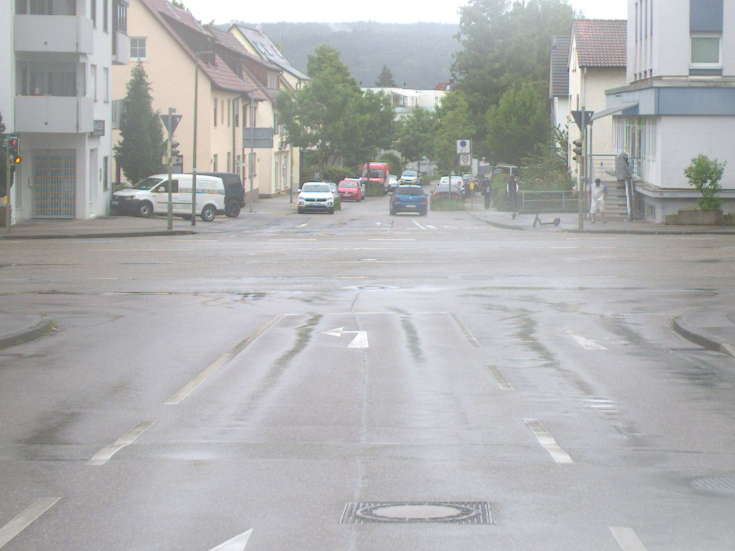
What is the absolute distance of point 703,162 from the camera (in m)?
68.0

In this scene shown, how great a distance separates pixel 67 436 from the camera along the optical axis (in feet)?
46.7

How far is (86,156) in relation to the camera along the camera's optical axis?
71.3 metres

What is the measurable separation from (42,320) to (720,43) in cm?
4409

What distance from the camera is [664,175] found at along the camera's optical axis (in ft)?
243

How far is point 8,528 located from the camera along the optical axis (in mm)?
9638

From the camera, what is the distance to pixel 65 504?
10382 mm

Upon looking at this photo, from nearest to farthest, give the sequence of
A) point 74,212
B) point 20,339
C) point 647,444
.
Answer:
point 647,444 < point 20,339 < point 74,212

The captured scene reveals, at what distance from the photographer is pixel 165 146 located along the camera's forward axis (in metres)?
80.1

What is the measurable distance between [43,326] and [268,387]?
10.2 metres

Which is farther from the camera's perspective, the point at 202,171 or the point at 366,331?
the point at 202,171

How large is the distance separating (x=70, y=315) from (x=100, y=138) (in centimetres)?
3984

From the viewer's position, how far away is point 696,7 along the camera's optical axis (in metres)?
67.6

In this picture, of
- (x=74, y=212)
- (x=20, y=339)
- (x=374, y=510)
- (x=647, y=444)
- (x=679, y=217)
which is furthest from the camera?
(x=74, y=212)

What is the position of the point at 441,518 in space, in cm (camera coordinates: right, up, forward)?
(38, -123, 999)

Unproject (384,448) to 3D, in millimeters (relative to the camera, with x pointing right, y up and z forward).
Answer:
(120, -1164, 13283)

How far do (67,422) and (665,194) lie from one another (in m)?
59.1

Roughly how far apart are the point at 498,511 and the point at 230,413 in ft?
19.3

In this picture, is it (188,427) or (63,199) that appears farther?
(63,199)

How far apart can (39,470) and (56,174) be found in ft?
197

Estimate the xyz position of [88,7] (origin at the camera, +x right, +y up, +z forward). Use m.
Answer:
(-10.66, 10.17, 75.22)

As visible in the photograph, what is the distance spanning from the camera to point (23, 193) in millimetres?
66822
